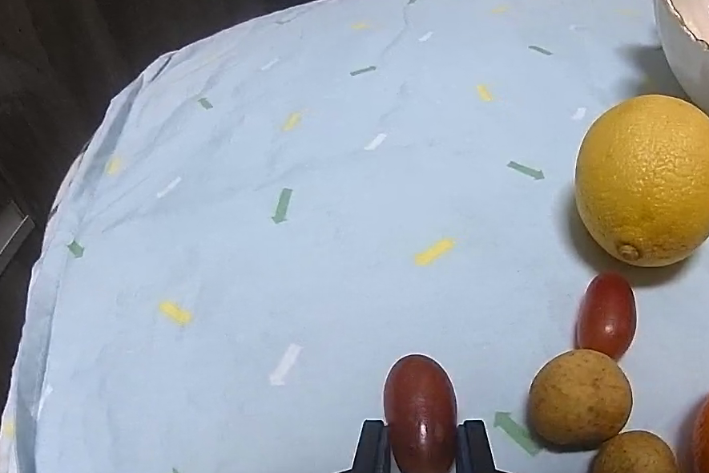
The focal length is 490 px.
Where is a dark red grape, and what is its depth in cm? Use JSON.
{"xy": [419, 410], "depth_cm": 11.8}
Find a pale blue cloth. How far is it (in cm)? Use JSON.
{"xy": [267, 287], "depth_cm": 16.1}
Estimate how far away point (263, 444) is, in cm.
12.9
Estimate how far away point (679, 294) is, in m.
0.151
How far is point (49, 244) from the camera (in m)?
0.178
